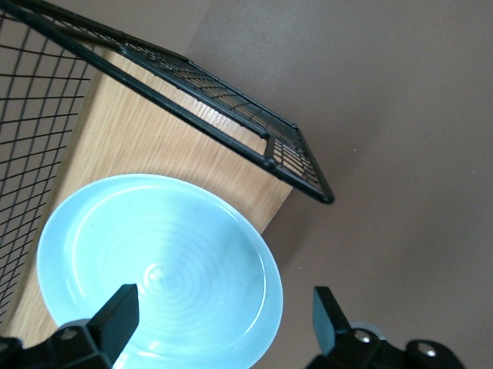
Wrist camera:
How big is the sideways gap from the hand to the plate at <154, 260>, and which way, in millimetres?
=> 59 millimetres to the left
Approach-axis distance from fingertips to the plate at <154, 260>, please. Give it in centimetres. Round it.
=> 6 centimetres
